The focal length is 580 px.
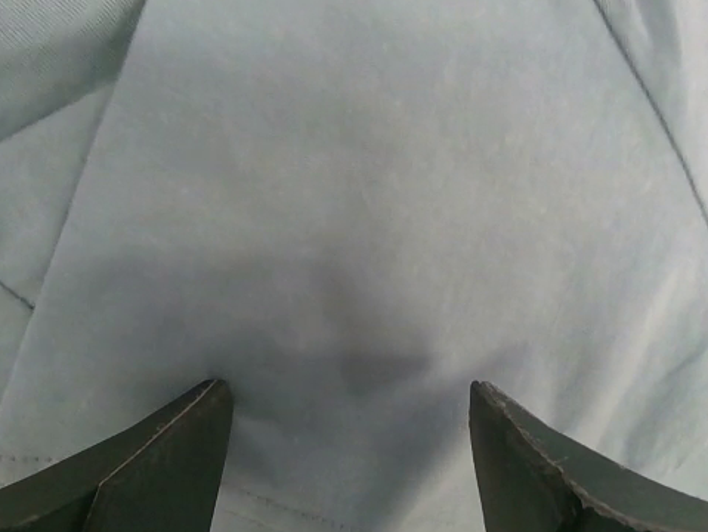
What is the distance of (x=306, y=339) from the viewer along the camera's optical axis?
15.7 cm

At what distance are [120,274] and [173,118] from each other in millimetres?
38

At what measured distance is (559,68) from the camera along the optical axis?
0.164 meters

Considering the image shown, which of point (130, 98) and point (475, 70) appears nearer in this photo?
point (130, 98)

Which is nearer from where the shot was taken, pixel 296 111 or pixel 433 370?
pixel 296 111

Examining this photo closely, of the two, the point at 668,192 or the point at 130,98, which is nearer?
the point at 130,98

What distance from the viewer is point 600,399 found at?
19.7 cm

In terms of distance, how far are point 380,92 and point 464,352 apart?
8.0cm

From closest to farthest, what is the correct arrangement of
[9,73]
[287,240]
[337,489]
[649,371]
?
[9,73] → [287,240] → [337,489] → [649,371]

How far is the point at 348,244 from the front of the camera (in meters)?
0.155

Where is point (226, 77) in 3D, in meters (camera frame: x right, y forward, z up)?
(-0.029, 0.137, 0.044)

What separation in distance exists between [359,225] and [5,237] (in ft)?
0.271

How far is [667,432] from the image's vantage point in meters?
0.212

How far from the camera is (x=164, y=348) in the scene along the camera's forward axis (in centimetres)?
14.6

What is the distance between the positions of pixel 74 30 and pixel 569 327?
159mm

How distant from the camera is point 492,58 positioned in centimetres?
15.7

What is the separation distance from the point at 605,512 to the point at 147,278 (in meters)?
0.113

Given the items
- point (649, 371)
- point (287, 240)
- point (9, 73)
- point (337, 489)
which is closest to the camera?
point (9, 73)

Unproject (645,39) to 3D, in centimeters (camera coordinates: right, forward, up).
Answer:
(8.7, 17.1, 6.8)

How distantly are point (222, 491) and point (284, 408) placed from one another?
2.9cm

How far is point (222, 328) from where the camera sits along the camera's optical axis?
0.491ft

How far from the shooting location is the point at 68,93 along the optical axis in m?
0.128

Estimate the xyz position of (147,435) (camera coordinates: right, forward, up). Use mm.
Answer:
(-37, 103, -30)
